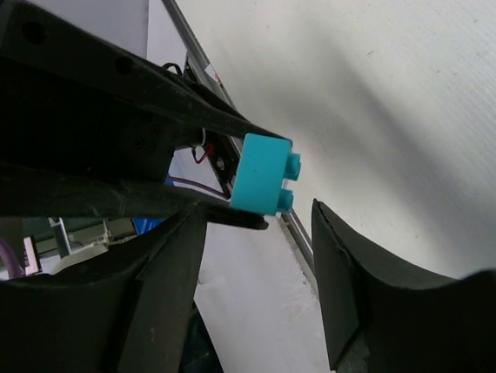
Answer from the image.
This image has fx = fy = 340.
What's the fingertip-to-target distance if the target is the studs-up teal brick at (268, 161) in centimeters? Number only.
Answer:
2.2
